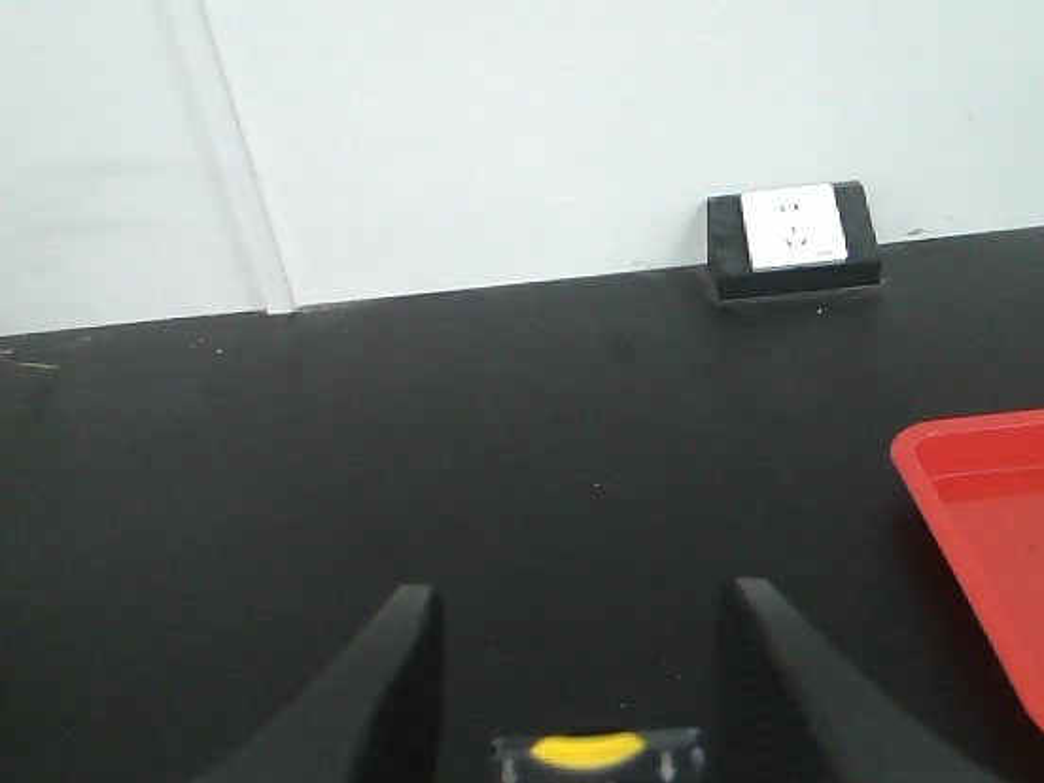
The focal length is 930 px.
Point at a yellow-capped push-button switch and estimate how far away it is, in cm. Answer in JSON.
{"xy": [587, 751], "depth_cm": 10.4}
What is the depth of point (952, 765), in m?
0.077
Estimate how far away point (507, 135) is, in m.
0.864
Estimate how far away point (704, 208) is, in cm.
90.1
